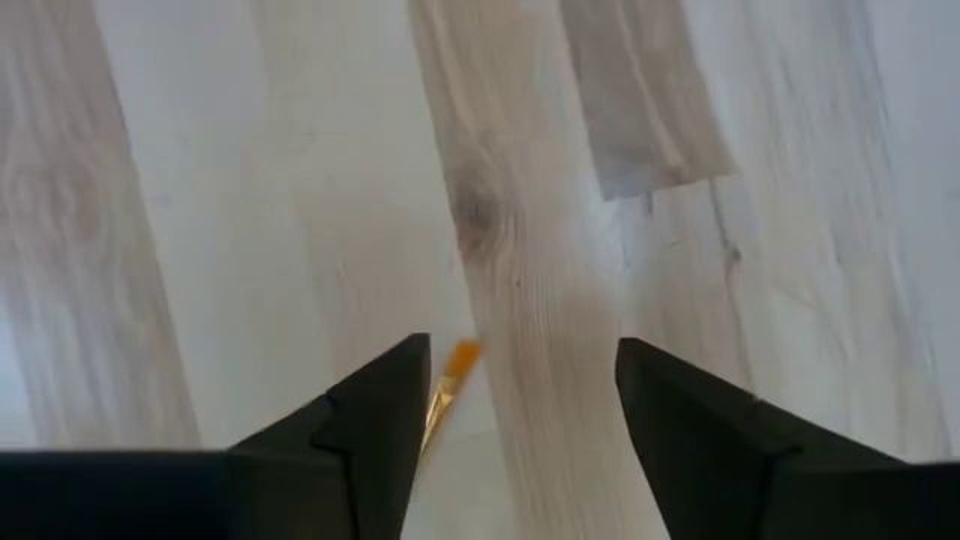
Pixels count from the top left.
Prompt: Is the gripper going to be short of the paintbrush near <459, 360> even after moving 0.01 meters in the direction it points?
Response: yes

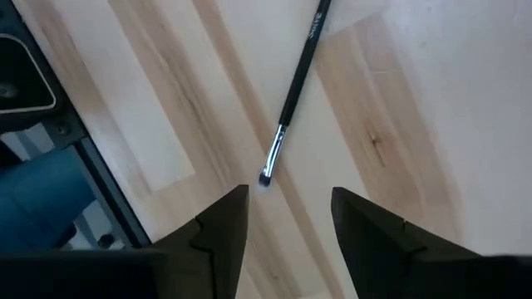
Prompt: Is the gripper going to be short of the brush near <296, 91> even after moving 0.033 meters in the direction it points?
Response: yes

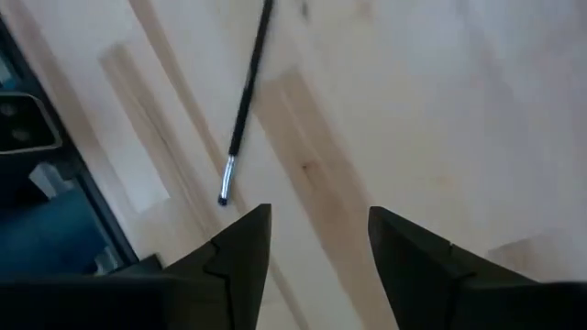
Prompt: Is the gripper going to be short of the brush near <245, 99> even after moving 0.07 meters in the direction it points?
Response: yes

